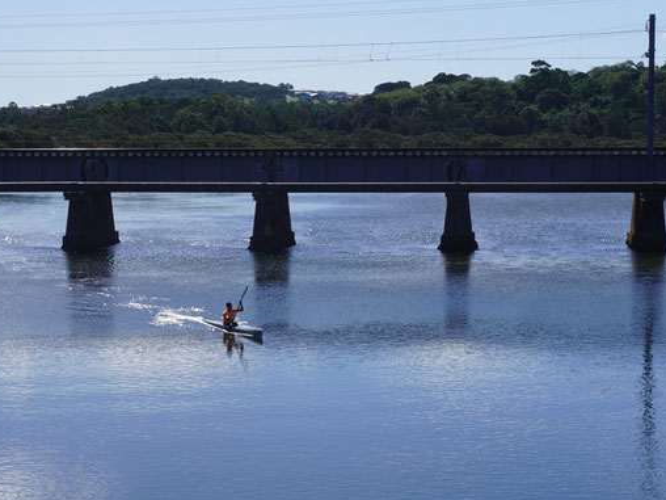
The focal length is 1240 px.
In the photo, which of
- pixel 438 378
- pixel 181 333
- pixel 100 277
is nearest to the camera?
pixel 438 378

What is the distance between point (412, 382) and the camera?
41489 millimetres

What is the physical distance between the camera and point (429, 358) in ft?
150

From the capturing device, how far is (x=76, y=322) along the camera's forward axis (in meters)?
53.3

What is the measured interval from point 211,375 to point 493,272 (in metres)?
31.6

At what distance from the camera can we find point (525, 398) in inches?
1550

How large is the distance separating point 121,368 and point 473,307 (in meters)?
20.0

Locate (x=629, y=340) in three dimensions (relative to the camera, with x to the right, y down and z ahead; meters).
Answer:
(11.63, 3.56, 49.44)

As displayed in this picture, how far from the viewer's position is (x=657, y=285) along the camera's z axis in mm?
65479

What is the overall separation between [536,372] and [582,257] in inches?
1449

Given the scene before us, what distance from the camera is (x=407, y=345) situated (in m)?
48.2

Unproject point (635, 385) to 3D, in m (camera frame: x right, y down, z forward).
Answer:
(9.89, 4.44, 41.31)

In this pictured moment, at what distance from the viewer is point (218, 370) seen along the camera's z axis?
143 feet

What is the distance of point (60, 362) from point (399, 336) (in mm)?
13769

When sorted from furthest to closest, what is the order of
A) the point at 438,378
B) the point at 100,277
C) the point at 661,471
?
the point at 100,277 > the point at 438,378 > the point at 661,471

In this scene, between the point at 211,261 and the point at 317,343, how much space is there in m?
28.5

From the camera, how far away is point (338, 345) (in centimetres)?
4819

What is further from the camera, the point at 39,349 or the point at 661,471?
the point at 39,349

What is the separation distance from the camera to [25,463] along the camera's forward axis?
31.7 metres

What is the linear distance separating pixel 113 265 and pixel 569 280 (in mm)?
26698

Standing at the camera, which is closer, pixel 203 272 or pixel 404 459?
pixel 404 459

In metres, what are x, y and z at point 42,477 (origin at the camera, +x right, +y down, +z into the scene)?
(-7.26, 5.68, 30.65)

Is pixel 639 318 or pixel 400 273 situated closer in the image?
pixel 639 318
